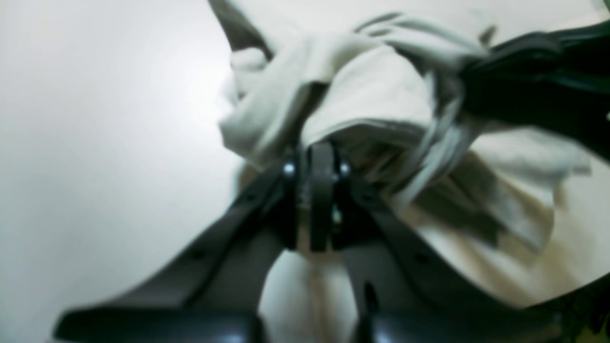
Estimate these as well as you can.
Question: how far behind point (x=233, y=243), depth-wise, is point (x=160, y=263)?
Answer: Behind point (x=233, y=243), at a greater camera distance, sits point (x=160, y=263), by 0.088 m.

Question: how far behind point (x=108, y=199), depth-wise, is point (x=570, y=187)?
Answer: Behind point (x=108, y=199), at a greater camera distance, sits point (x=570, y=187), by 0.077 m.

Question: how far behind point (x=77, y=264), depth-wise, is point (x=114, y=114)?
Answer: Behind point (x=77, y=264), at a greater camera distance, sits point (x=114, y=114), by 0.026 m.

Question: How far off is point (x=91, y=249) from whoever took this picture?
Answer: As far as I can tell, point (x=91, y=249) is 0.150 m from the camera.

